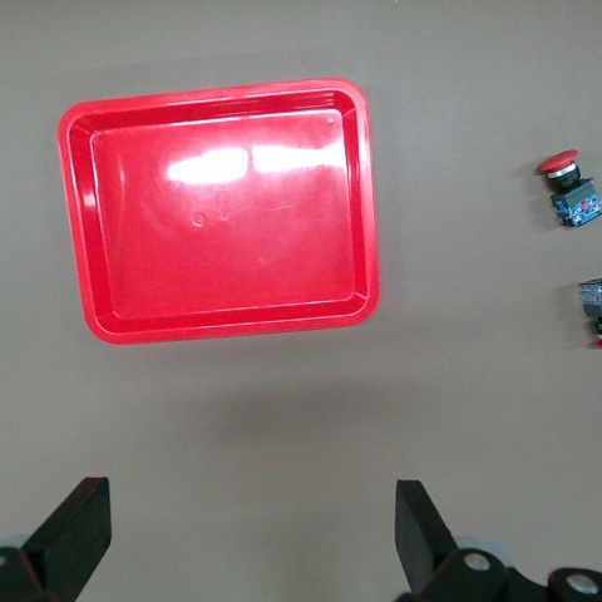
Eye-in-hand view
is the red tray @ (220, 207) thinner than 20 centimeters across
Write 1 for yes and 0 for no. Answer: 0
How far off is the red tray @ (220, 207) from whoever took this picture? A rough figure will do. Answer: 0.55 meters
